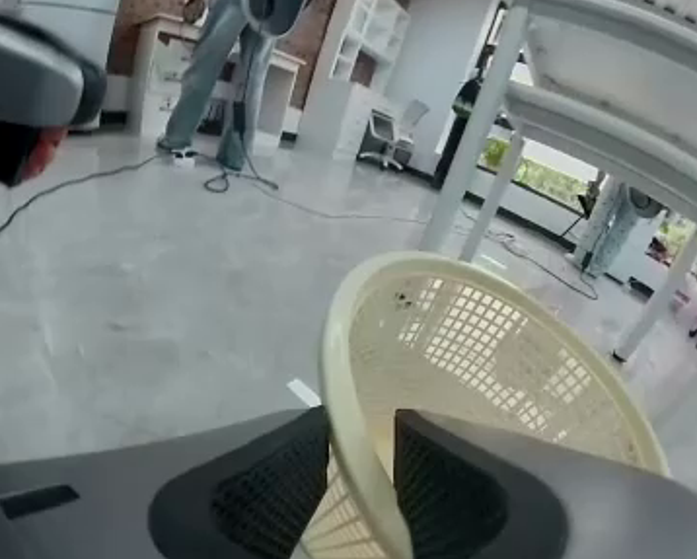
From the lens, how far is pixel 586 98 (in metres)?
0.71

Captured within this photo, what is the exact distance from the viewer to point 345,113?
8.915ft

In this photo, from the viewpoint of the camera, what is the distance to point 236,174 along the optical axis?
132.1cm

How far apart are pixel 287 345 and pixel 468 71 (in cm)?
393.6

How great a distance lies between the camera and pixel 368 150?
322.6 cm

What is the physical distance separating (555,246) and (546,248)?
49.8 cm

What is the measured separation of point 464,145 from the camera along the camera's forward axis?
1.919 feet

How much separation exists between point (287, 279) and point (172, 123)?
1.20 meters

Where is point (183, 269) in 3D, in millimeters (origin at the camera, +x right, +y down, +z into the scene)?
(-357, -19, 596)

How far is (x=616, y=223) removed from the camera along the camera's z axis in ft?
5.66

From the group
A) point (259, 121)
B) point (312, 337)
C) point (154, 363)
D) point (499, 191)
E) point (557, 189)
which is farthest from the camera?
point (557, 189)

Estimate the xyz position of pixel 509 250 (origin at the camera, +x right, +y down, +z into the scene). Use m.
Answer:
(0.997, -0.179, 1.670)

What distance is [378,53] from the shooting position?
3007mm

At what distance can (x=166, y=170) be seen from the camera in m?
1.12

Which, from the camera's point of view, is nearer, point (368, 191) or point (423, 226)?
point (423, 226)

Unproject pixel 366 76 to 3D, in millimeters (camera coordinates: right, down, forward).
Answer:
(217, -2642, 3359)

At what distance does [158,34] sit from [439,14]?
3.44 meters

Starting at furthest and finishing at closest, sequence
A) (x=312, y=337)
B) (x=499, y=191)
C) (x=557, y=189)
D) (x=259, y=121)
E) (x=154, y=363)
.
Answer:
1. (x=557, y=189)
2. (x=259, y=121)
3. (x=499, y=191)
4. (x=312, y=337)
5. (x=154, y=363)

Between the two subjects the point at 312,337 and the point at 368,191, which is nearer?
the point at 312,337

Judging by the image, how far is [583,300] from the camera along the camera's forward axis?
1.30 metres

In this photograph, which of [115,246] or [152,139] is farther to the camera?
[152,139]

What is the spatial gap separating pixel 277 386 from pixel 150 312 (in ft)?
0.86

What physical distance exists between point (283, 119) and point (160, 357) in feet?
7.86
